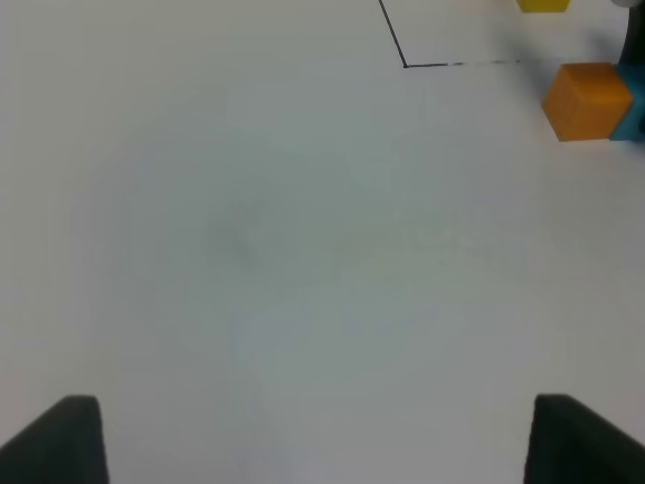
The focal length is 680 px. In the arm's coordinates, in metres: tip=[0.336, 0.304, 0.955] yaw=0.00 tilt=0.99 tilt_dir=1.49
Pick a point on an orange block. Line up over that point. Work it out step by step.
Orange block: at (585, 102)
Where the gripper would land: below the picture
Offset right in the picture ≈ 0.216 m
Offset up in the picture ≈ 0.299 m
Picture right, in the arm's axes = (cos(yaw), sin(yaw)) = (cos(0.00), sin(0.00)) = (1.000, 0.000)
Picture up, in the arm's axes = (-sin(yaw), cos(yaw)) = (0.000, 1.000)
Move = offset right · picture right + offset up · picture up = 0.216 · (1.000, 0.000) + 0.299 · (0.000, 1.000) = (0.216, 0.299) m
New position = tip + move = (0.336, 0.304) + (0.216, 0.299) = (0.552, 0.603) m
Distance to move = √(0.216² + 0.299²) = 0.369 m
Lined up to begin with (within 0.02 m)? 0.369 ≥ 0.02, so no
